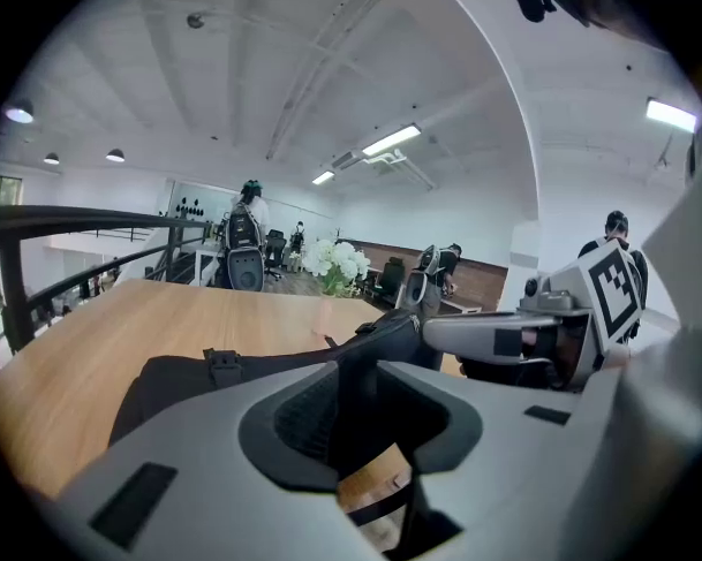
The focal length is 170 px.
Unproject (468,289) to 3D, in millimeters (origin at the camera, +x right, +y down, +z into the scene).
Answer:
(1937, 155, 2538)

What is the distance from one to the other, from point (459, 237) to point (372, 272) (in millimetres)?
2046

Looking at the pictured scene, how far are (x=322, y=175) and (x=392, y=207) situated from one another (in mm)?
2057

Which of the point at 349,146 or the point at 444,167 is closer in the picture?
the point at 444,167

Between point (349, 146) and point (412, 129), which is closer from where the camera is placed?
point (412, 129)

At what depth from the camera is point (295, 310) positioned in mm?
655

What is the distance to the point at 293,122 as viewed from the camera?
8.688 ft

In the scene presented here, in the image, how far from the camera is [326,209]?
17.925 feet

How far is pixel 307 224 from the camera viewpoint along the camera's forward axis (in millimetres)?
5368

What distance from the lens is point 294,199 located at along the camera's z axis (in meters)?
5.12

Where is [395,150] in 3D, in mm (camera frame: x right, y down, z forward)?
(711, -2088, 2344)

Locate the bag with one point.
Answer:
(203,385)

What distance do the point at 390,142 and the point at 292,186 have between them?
3.85 m

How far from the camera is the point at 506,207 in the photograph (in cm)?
202.4

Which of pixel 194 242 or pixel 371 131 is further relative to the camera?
pixel 371 131

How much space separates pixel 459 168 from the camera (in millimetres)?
2571

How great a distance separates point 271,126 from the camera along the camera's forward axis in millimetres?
2951

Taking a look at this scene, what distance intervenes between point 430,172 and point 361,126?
64.35 inches
